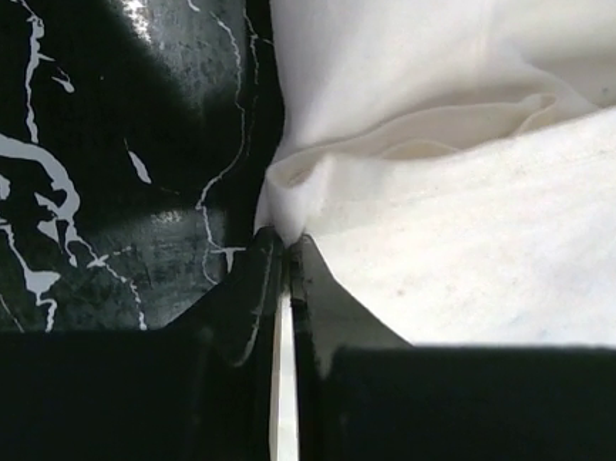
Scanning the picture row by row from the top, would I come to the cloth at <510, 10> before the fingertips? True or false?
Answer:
True.
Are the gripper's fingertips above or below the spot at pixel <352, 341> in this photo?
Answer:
Above.
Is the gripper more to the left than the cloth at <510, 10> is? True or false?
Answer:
True.
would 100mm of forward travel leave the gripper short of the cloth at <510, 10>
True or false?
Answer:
False.
